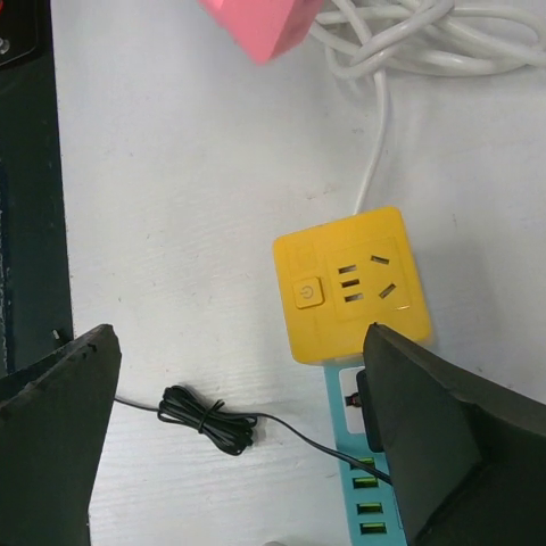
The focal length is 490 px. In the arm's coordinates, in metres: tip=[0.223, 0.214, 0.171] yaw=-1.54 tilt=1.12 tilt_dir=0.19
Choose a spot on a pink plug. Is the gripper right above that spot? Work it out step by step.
Pink plug: at (269, 23)
Going straight down, the gripper lands at: (290, 348)
Gap right in the image ≈ 0.018 m (measured parallel to the ground, though from here the point appears left of the landing spot)
Gap up in the image ≈ 0.079 m
Image right, in the arm's axes = (cos(yaw), sin(yaw)) = (cos(-1.54), sin(-1.54)) = (0.031, -1.000)
Image up, in the arm's axes = (-sin(yaw), cos(yaw)) = (1.000, 0.031)
Move = gap right * image right + gap up * image up = 0.018 * (0.031, -1.000) + 0.079 * (1.000, 0.031) = (0.080, -0.016) m
Target = tip + move = (0.223, 0.214) + (0.080, -0.016) = (0.303, 0.198) m
Length of the move = sqrt(0.080^2 + (-0.016)^2) = 0.082 m
Lined up (within 0.02 m)? 0.082 >= 0.02, so no
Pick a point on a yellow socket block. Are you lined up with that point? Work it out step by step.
Yellow socket block: at (348, 281)
Going straight down, the gripper lands at: (290, 348)
Gap right in the image ≈ 0.025 m
Gap up in the image ≈ 0.026 m
Image right, in the arm's axes = (cos(yaw), sin(yaw)) = (cos(-1.54), sin(-1.54)) = (0.031, -1.000)
Image up, in the arm's axes = (-sin(yaw), cos(yaw)) = (1.000, 0.031)
Move = gap right * image right + gap up * image up = 0.025 * (0.031, -1.000) + 0.026 * (1.000, 0.031) = (0.027, -0.024) m
Target = tip + move = (0.223, 0.214) + (0.027, -0.024) = (0.250, 0.190) m
Length of the move = sqrt(0.027^2 + (-0.024)^2) = 0.036 m
Lined up (within 0.02 m)? 0.036 >= 0.02, so no
